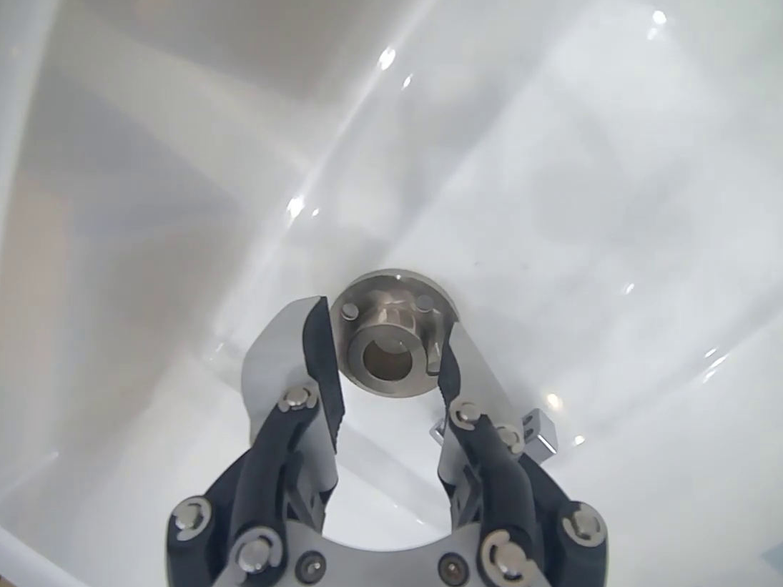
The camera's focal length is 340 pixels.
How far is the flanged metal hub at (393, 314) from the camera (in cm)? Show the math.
True size ≈ 4.9 cm
Edges: (369, 391), (408, 271)
Size in the image = √((408 − 369)² + (391 − 271)²) = 126 px
Distance = focal length × true size ÷ size in the image = 340 × 4.9 ÷ 126 = 13.2 cm
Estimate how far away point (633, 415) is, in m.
0.142
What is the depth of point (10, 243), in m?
0.148
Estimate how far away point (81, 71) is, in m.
0.115
